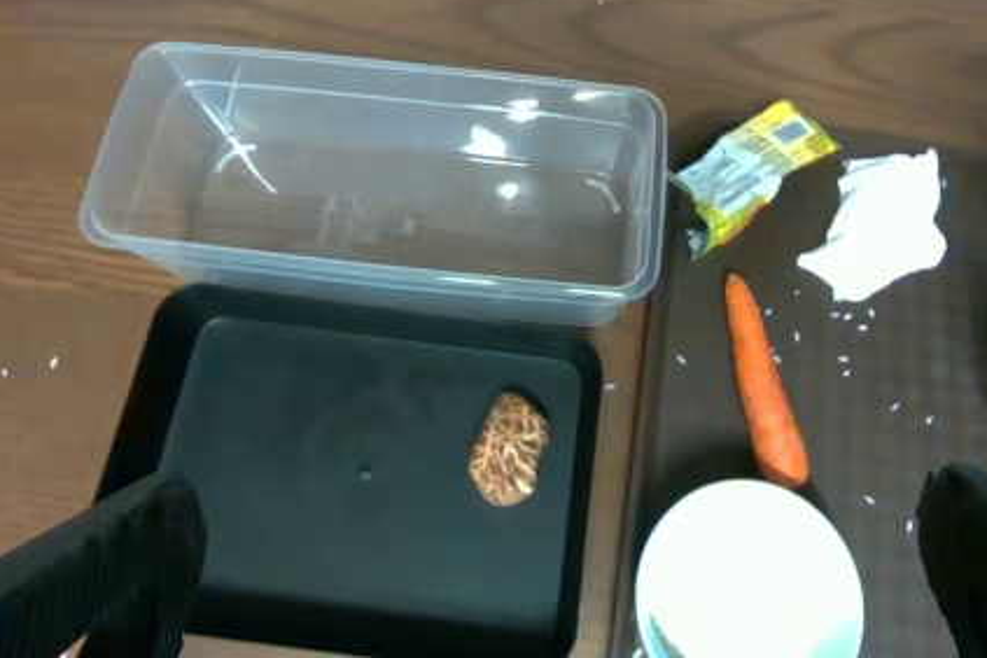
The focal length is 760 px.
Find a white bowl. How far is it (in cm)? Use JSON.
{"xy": [747, 577], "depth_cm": 42.6}
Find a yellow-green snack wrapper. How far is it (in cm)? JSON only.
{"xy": [778, 143], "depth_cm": 51.4}
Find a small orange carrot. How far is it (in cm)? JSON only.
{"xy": [778, 444], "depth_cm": 44.8}
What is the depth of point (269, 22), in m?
0.581
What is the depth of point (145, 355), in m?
0.447
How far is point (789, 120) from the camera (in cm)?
53.0
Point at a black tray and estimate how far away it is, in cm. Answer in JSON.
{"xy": [306, 402], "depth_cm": 47.1}
